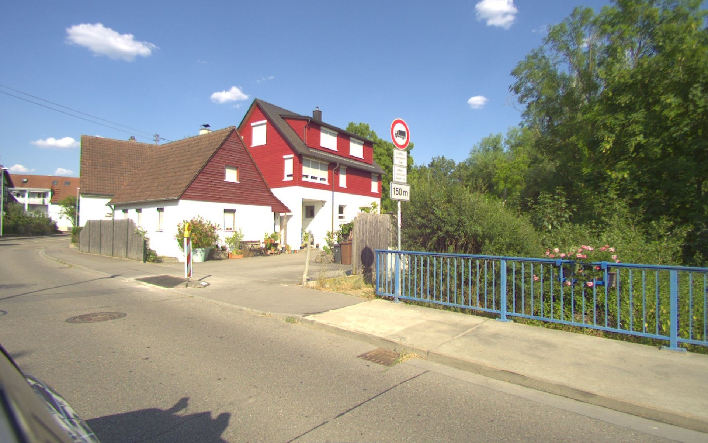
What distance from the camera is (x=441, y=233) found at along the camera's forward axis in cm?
767

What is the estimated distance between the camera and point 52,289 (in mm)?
9880

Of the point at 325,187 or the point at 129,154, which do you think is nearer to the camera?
the point at 325,187

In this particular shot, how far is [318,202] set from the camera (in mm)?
25909

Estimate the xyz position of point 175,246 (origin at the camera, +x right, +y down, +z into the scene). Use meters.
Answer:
(-8.41, 1.26, 17.89)

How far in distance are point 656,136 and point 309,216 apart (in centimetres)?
2150

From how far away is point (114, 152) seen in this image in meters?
36.2

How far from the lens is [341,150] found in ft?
93.6

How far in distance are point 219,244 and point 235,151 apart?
5.61 m

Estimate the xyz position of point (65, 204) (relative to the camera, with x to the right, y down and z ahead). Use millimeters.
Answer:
(-55791, -2953, 72634)

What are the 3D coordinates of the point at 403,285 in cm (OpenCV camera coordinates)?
(171, 194, 1133)

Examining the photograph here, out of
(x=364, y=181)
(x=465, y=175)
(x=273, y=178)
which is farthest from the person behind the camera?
(x=364, y=181)

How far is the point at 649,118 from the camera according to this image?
11136mm

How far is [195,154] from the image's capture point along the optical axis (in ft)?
68.8

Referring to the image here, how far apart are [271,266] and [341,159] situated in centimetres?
1334

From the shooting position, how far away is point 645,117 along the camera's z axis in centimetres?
1127

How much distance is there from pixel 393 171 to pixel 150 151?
2877 cm

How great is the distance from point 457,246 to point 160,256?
16.1 meters

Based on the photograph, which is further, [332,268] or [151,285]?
[332,268]

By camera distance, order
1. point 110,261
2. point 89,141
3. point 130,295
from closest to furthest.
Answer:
point 130,295 < point 110,261 < point 89,141

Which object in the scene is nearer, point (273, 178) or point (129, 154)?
point (273, 178)

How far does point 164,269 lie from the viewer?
1511cm

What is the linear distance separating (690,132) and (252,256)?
739 inches
